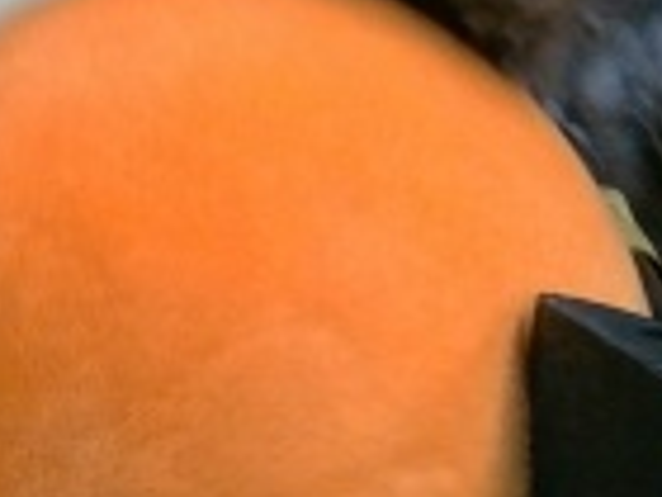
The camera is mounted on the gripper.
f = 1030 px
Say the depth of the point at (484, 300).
Roughly 0.096 metres.
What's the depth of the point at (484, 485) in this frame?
The depth is 0.091 metres.
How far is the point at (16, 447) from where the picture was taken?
That's 0.077 metres.
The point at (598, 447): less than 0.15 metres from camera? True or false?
True.
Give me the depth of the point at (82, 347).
Depth: 0.080 metres.
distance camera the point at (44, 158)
It's about 0.083 metres away.
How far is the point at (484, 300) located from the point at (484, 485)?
roughly 0.016 metres
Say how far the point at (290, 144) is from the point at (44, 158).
About 0.021 metres apart.
